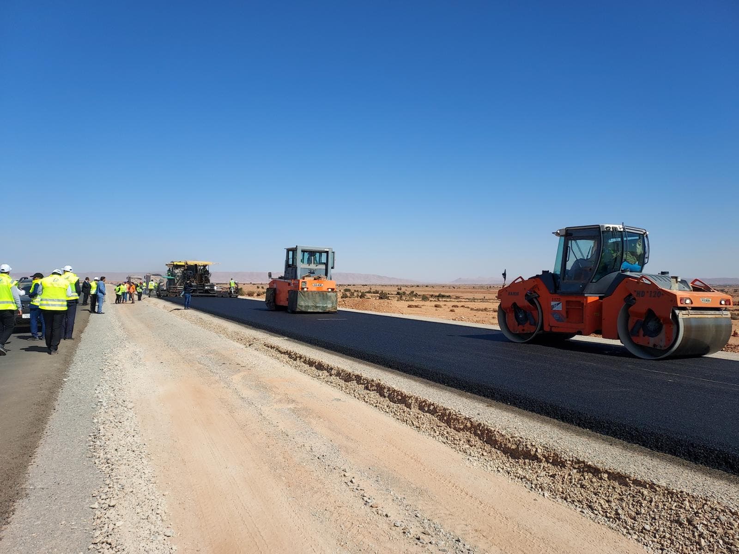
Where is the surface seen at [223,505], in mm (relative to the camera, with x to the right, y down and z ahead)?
(-978, 1531, 3461)

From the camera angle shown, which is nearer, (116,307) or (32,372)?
(32,372)

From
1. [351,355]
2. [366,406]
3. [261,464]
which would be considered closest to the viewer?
[261,464]

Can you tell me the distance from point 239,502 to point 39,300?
819 cm

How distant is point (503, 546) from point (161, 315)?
19.6 meters

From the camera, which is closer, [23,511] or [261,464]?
[23,511]

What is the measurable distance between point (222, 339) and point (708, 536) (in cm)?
1096

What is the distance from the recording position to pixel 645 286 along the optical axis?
29.5 ft

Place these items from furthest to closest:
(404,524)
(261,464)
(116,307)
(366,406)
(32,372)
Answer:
(116,307) → (32,372) → (366,406) → (261,464) → (404,524)

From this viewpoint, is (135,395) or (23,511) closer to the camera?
(23,511)

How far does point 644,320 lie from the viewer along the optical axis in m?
9.13

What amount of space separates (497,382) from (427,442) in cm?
249

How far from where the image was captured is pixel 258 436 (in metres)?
4.87

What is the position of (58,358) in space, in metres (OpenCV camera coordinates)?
(-5.66, 1.48, 9.42)

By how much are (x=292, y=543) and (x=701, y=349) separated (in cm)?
873

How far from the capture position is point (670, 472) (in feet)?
13.2

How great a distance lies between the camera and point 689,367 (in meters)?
8.26

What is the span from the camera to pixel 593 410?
5.57 meters

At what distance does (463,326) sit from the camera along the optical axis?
53.6 feet

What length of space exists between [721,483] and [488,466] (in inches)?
66.1

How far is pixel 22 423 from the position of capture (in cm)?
527

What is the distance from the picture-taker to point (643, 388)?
6.71 metres

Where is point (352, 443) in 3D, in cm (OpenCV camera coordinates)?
(-16, 154, 476)
